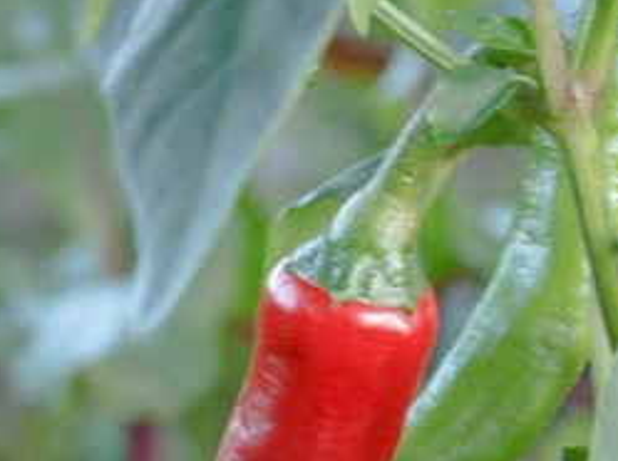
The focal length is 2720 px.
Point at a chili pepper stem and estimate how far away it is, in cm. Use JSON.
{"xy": [380, 226], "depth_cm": 38.6}
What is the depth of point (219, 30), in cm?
35.8
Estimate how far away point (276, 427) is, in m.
0.390
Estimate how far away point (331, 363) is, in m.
0.386
